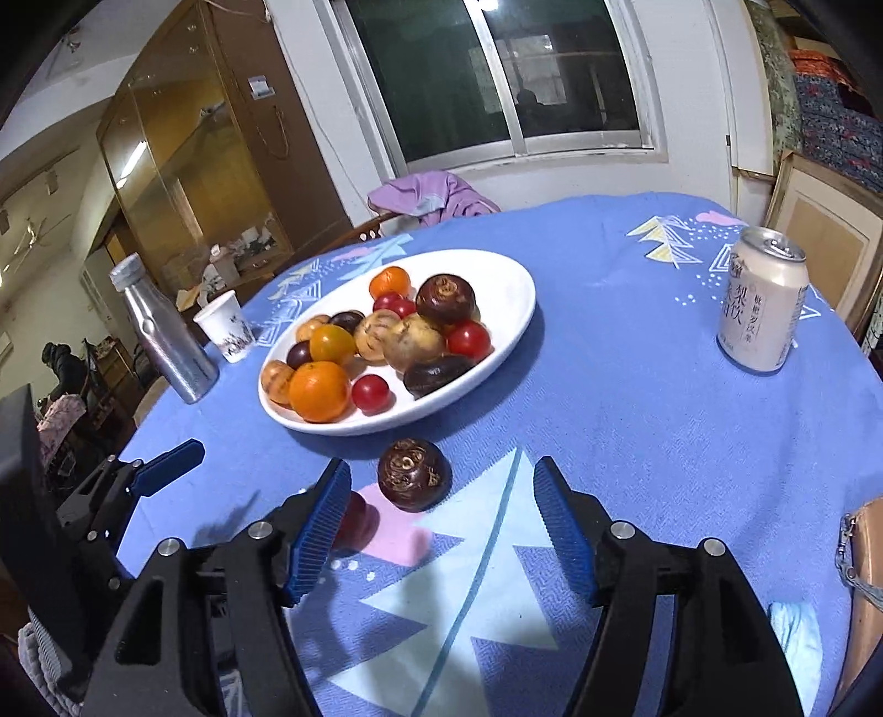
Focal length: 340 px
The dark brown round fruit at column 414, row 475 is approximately 4.1 cm in width.
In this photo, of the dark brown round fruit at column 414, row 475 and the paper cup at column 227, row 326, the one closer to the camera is the dark brown round fruit.
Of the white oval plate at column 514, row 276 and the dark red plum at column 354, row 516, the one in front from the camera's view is the dark red plum.
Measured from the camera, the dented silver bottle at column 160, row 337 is 31.8 cm away.
